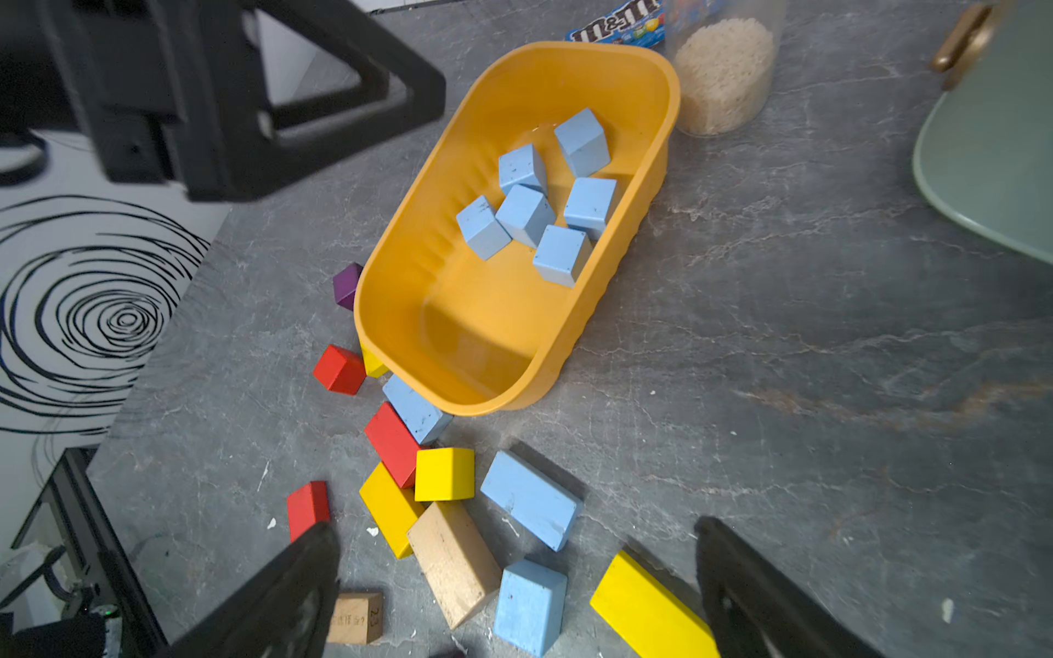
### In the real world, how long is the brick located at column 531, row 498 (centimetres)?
6.0 centimetres

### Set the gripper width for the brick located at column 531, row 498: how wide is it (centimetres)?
3.2 centimetres

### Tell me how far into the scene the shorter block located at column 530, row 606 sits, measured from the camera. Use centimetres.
19.6 centimetres

